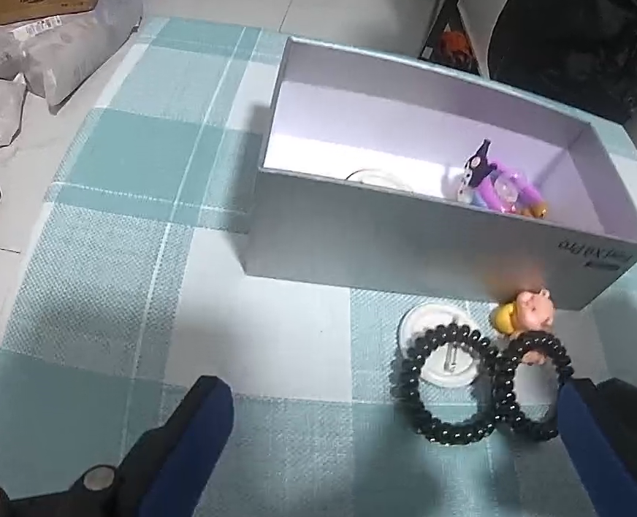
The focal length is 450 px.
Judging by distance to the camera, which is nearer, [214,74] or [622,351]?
[622,351]

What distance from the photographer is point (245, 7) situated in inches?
45.96

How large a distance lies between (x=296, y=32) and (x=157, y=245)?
112.0cm

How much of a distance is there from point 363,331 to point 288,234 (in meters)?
0.054

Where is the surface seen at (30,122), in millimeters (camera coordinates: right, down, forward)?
(-616, -279, 771)

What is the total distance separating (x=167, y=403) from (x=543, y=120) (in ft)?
0.791

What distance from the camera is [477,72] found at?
105.8cm

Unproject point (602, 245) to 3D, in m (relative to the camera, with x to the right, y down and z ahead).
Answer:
(0.124, -0.006, 0.170)

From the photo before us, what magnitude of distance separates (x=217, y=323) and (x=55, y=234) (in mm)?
90

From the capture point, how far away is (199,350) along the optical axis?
17.1 cm

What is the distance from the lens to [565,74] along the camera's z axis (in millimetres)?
479

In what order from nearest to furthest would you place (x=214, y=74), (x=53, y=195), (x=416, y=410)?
(x=416, y=410)
(x=53, y=195)
(x=214, y=74)

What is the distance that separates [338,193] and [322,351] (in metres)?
0.067

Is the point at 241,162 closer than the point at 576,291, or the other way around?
the point at 576,291

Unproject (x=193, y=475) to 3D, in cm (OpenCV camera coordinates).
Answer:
(-2.9, 4.7, 8.9)

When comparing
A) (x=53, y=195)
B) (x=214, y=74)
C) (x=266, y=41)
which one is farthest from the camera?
(x=266, y=41)

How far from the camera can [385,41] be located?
119.9 centimetres

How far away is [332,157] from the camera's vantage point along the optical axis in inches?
9.70

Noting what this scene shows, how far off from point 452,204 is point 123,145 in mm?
173

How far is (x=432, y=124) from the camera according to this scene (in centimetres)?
23.9

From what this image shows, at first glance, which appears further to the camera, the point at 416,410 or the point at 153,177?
the point at 153,177

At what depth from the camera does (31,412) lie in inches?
5.50

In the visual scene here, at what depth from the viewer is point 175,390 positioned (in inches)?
6.28
